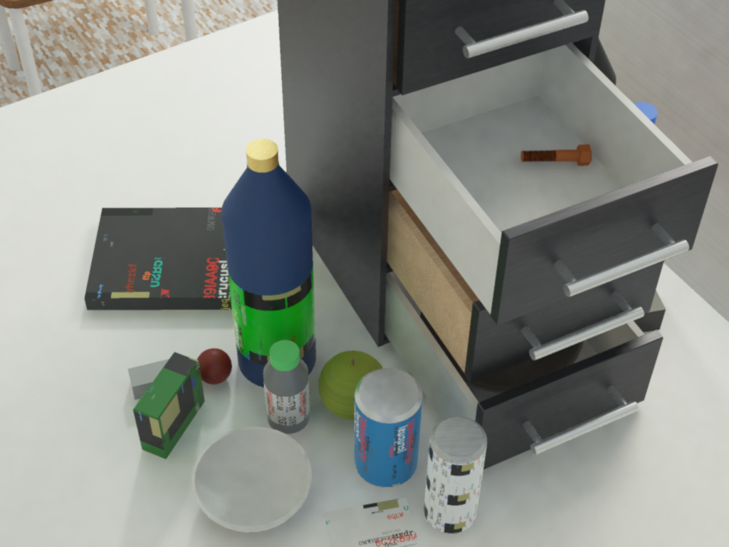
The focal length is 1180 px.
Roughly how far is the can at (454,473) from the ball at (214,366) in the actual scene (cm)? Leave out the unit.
31.6
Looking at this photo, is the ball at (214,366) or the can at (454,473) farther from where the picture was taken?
ball
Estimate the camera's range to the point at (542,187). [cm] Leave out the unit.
115.7
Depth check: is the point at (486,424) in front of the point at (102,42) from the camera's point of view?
yes
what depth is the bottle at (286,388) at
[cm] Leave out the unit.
120.0
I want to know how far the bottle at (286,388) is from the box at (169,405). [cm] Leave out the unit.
12.0
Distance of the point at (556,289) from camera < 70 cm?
no
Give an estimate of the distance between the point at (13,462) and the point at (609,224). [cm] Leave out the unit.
66.1
